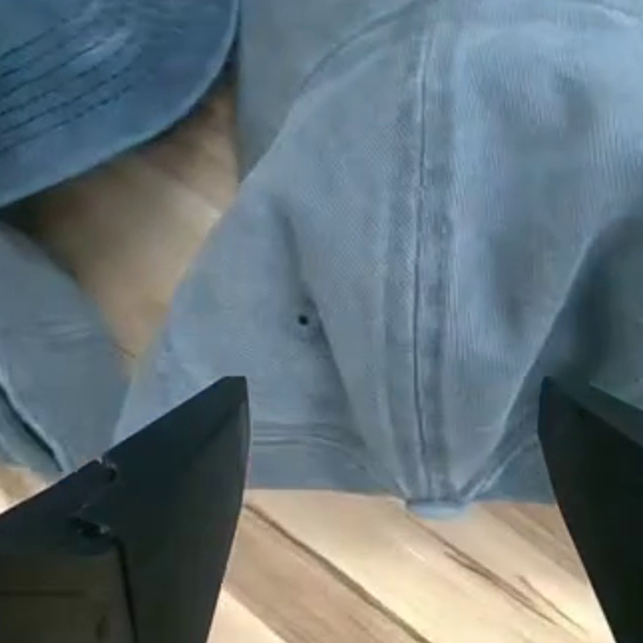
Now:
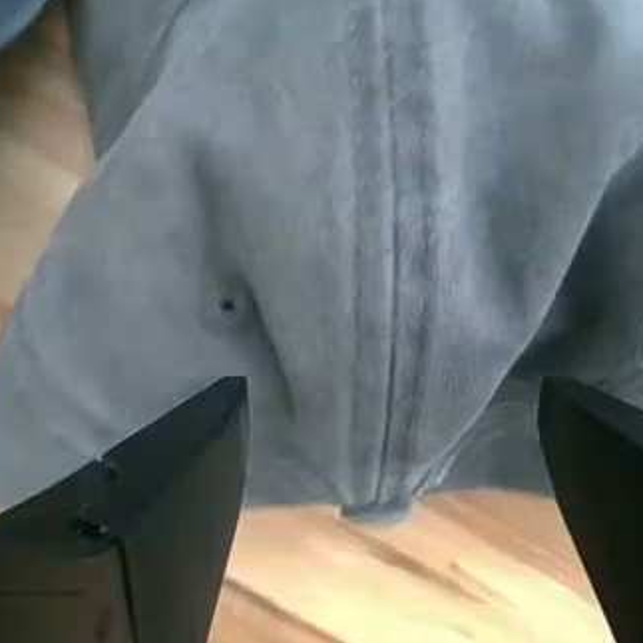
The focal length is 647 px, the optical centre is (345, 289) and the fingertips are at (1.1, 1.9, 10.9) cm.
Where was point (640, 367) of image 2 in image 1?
[636, 393]
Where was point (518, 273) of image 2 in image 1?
[516, 306]
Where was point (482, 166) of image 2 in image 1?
[492, 219]
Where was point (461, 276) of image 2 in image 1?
[468, 305]
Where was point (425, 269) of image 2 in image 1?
[438, 298]
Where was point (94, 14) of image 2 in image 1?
[244, 93]
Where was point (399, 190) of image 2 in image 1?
[421, 237]
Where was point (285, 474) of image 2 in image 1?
[357, 464]
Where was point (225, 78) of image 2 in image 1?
[308, 151]
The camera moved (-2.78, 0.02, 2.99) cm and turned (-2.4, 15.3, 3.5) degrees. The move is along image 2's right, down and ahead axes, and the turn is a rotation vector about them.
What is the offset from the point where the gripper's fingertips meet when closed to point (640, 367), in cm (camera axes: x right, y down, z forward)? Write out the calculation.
Match in image 1: (636, 393)
Lens distortion: small
Corrected for the turn = (636, 393) rotated by (2.4, -15.3, -3.5) degrees = (450, 347)
Shift in x = 450 - 640 = -190 px
Pixels from centre = 450 - 345 = 105 px
Depth = (focal length · move right - pixels from centre · move ahead) / shift = (647 · (-2.78) - 105 · 2.99) / (-190) = (-1798.66 - 313.95) / (-190) = -2112.61 / (-190) = 11.1 cm
Right of the camera = (x - centre x) · depth / focal length = (640 - 345) · 11.1 / 647 = 5.1 cm
Down from the camera = (y - centre y) · depth / focal length = (367 - 289) · 11.1 / 647 = 1.3 cm
Offset = (right, down, depth) - fingertips = (5.1, 1.3, 11.1) - (1.1, 1.9, 10.9) = (4.0, -0.6, 0.2) cm
Between the fingers? maybe
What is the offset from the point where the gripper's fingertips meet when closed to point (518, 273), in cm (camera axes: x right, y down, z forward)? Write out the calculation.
Match in image 1: (516, 306)
Lens distortion: small
Corrected for the turn = (516, 306) rotated by (2.4, -15.3, -3.5) degrees = (339, 274)
Shift in x = 339 - 518 = -179 px
Pixels from centre = 339 - 345 = -6 px
Depth = (focal length · move right - pixels from centre · move ahead) / shift = (647 · (-2.78) - (-6) · 2.99) / (-179) = (-1798.66 - (-17.94)) / (-179) = -1780.72 / (-179) = 9.9 cm
Right of the camera = (x - centre x) · depth / focal length = (518 - 345) · 9.9 / 647 = 2.6 cm
Down from the camera = (y - centre y) · depth / focal length = (273 - 289) · 9.9 / 647 = -0.2 cm
Offset = (right, down, depth) - fingertips = (2.6, -0.2, 9.9) - (1.1, 1.9, 10.9) = (1.5, -2.1, -1.0) cm
Between the fingers? no
